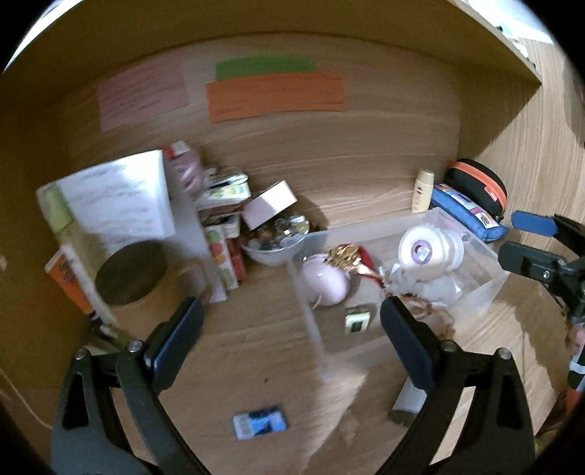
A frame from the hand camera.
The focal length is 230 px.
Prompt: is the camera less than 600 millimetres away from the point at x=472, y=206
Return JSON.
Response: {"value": true}

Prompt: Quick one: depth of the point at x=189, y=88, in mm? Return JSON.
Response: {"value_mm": 240}

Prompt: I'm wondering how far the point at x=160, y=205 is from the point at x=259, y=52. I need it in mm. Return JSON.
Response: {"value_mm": 257}

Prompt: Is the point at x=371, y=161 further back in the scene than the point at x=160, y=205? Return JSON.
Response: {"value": true}

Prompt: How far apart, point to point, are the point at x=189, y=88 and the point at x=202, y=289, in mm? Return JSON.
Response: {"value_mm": 273}

